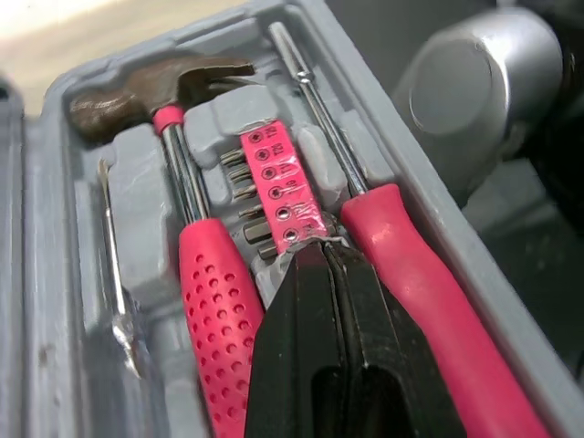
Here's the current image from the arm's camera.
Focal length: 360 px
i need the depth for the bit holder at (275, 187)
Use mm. approx. 104 mm
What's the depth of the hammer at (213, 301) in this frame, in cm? approx. 9.2 cm
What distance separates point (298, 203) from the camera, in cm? approx. 10.0 cm
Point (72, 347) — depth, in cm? approx. 9.0 cm
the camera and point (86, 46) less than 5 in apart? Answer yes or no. no
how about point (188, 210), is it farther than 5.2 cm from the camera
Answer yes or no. yes
